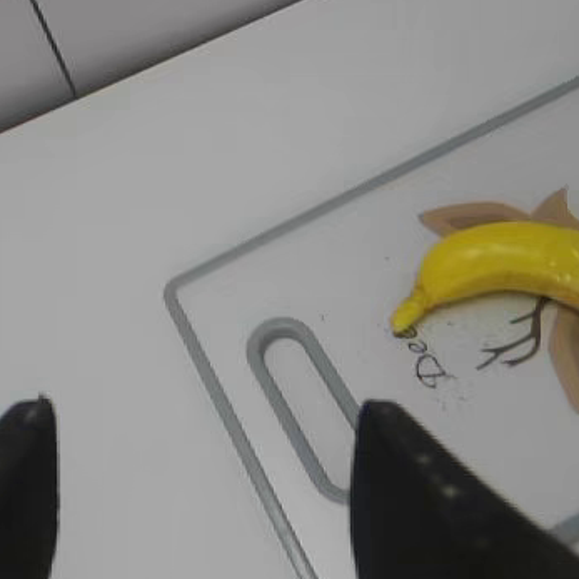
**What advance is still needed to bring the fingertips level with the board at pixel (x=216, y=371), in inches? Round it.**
12in.

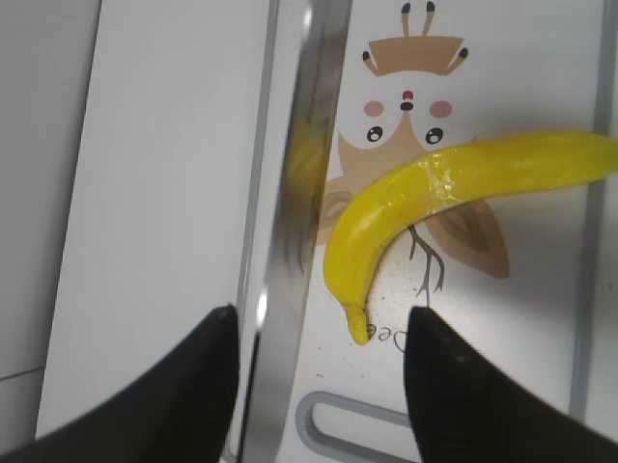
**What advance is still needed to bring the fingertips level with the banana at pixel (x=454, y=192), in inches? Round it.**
6in.

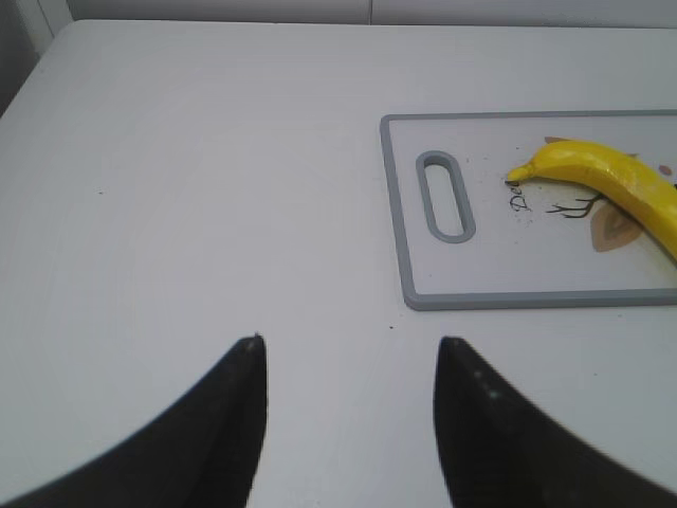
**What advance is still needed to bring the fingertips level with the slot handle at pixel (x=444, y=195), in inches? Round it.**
14in.

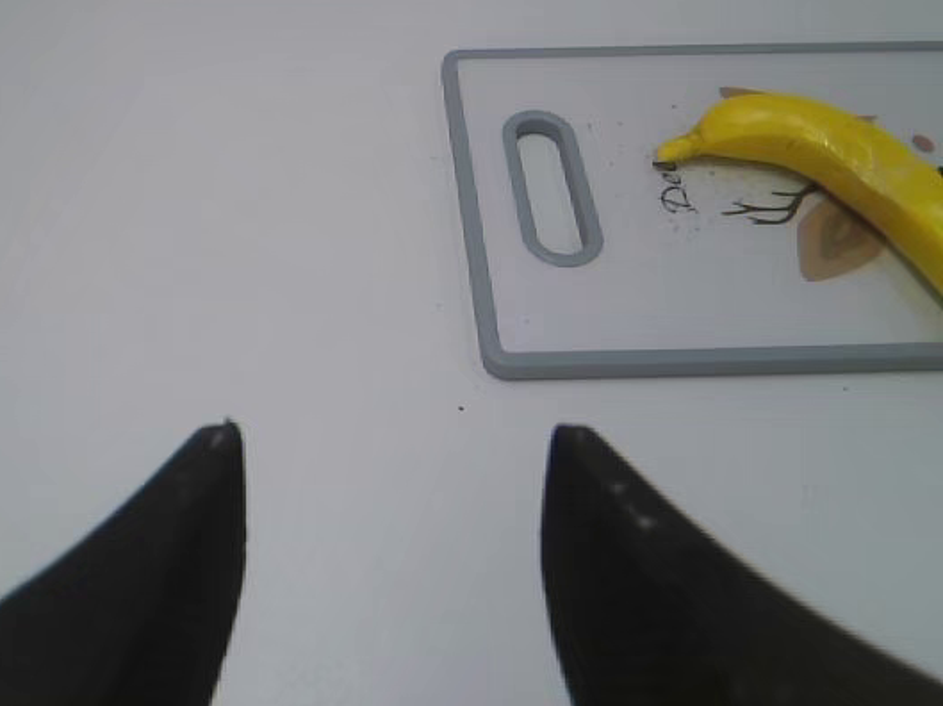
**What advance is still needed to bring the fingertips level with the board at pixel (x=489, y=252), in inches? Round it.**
12in.

